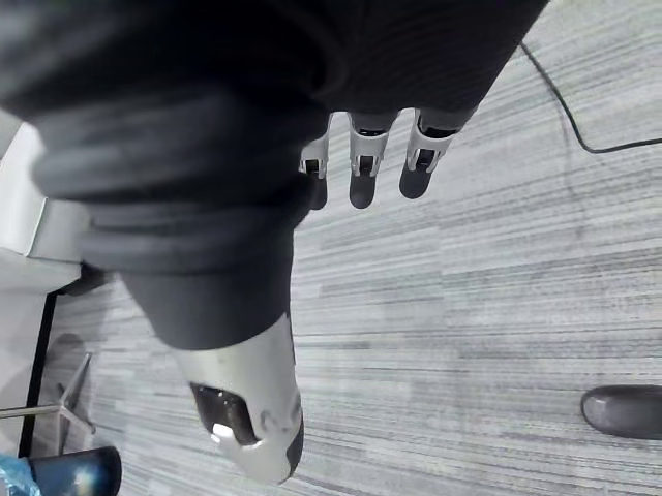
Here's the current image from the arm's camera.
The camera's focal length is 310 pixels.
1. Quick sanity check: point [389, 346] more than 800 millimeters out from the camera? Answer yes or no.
No.
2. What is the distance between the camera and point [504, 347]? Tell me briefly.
Somewhere near 528 millimeters.
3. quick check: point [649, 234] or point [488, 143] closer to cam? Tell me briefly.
Should be point [649, 234].
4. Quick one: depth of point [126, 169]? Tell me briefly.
38 millimeters, roughly.
